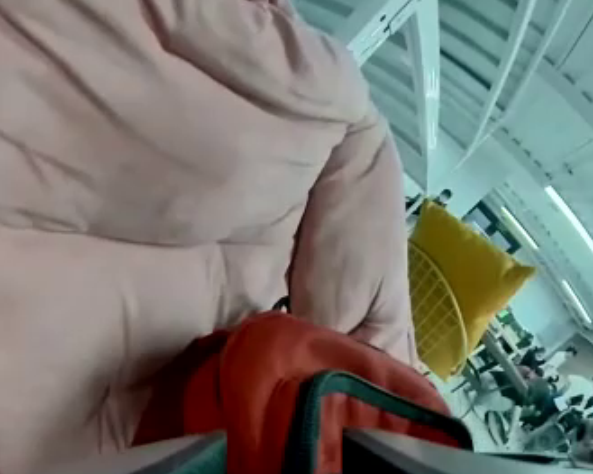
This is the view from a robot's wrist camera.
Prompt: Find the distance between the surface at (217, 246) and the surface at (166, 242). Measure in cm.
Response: 5.8

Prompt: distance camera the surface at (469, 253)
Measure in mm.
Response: 681

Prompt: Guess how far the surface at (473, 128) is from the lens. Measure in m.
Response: 1.403

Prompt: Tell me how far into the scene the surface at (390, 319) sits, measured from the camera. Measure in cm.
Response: 36.0

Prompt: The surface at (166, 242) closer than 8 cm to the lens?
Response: No.

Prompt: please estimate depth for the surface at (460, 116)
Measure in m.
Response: 1.422

